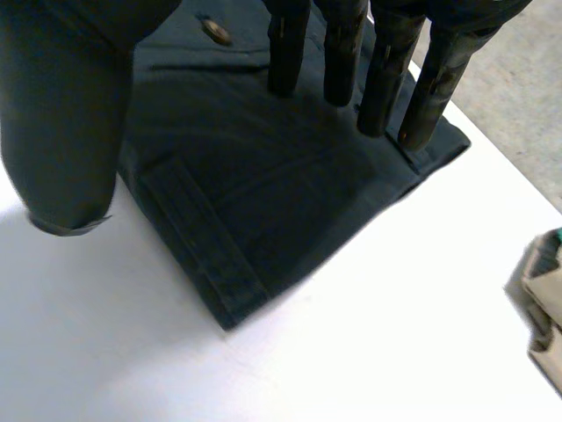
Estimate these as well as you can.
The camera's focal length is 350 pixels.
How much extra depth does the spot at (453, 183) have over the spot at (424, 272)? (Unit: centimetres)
Approximately 12.1 centimeters.

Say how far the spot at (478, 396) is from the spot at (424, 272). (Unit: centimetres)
Approximately 7.0 centimeters.

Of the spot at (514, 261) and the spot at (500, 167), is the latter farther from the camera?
Yes.

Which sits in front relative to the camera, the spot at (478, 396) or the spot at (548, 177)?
The spot at (478, 396).

